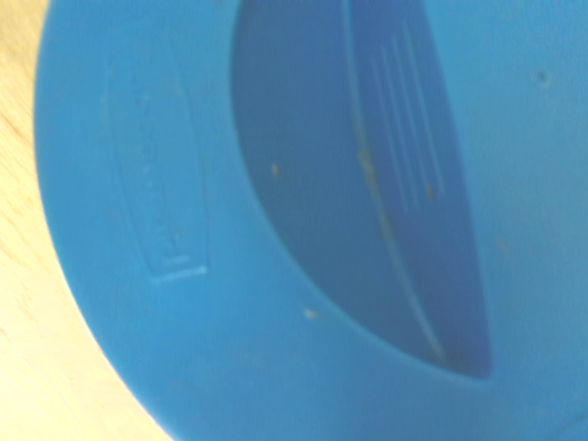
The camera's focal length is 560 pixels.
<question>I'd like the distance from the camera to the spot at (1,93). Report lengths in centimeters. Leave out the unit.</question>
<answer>30.0</answer>
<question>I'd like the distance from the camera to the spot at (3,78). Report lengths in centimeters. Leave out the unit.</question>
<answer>29.6</answer>
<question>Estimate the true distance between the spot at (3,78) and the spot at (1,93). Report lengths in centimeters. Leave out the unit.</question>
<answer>0.8</answer>
